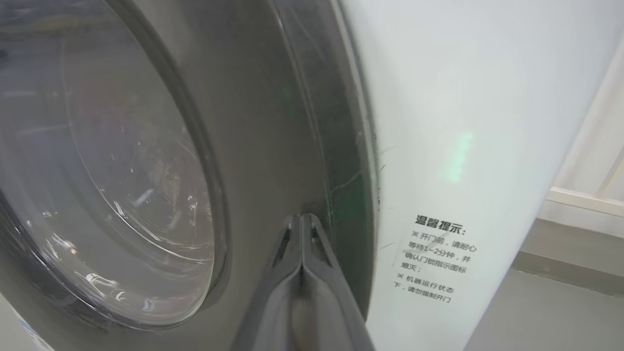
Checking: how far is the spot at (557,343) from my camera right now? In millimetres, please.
About 631 mm
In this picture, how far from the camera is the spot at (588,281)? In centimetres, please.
About 82.0 cm
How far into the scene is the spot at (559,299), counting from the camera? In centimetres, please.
About 75.8 cm
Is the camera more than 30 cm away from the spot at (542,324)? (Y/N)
Y
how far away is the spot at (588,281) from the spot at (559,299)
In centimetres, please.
About 15.3 cm
